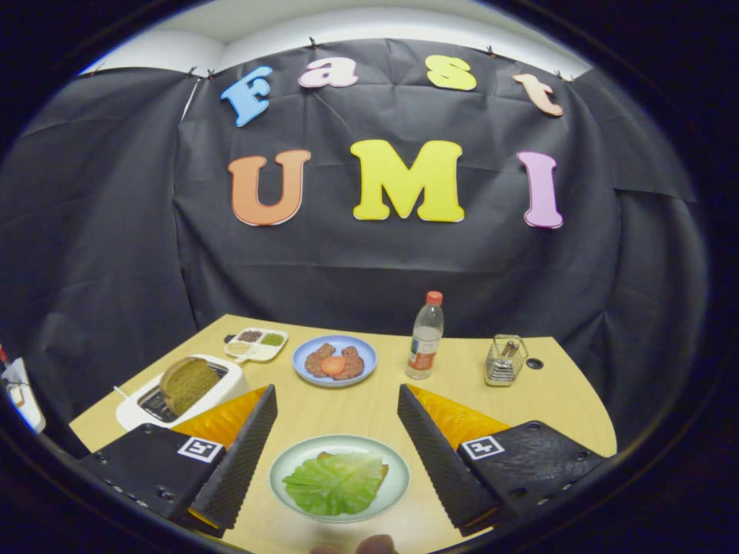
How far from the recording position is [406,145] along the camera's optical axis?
0.708 metres

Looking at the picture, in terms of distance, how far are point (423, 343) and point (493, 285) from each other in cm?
44.8

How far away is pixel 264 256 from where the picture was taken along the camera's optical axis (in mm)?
842

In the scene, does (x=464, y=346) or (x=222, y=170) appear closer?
(x=464, y=346)

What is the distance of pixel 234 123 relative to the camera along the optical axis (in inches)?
27.73

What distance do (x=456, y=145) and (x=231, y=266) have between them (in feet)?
3.175

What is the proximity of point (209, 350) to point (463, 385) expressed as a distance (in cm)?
69.3

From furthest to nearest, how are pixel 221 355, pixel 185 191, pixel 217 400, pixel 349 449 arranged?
pixel 185 191, pixel 221 355, pixel 349 449, pixel 217 400

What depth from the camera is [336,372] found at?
0.520m

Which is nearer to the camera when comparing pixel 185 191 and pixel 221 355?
pixel 221 355

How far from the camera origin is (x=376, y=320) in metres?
0.871

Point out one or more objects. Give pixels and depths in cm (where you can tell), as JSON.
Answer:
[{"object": "clear bottle", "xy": [426, 336]}, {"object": "leafy greens", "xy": [333, 484]}, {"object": "small wire holder", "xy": [506, 360]}, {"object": "small white divided tray", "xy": [257, 344], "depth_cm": 63.1}, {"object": "wooden table", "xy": [533, 400]}, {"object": "white toaster", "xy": [148, 404]}]

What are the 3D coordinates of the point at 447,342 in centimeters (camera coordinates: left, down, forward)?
(-24.1, 22.2, 70.4)

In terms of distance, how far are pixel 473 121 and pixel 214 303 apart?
1.313 m

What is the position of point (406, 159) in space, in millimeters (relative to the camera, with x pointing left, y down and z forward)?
(-131, -441, 726)

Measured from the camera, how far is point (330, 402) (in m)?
0.442

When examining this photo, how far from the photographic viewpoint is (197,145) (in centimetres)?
69.8

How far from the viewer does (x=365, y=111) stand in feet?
2.236
